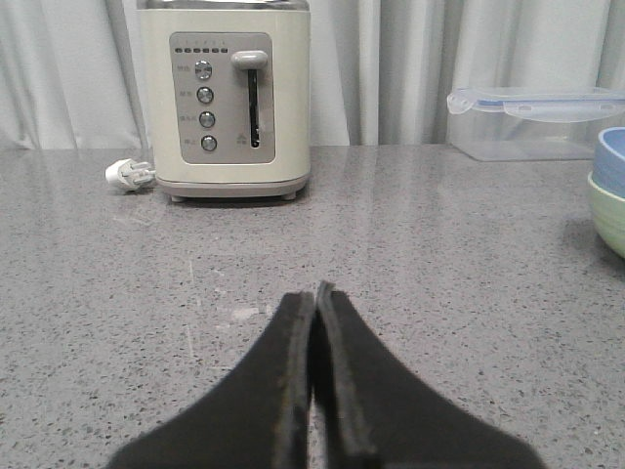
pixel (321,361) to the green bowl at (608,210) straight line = 0.297 m
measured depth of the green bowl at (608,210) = 0.320 m
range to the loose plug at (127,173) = 0.475 m
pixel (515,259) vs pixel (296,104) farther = Pixel (296,104)
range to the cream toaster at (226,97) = 0.407 m
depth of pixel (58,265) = 0.346 m
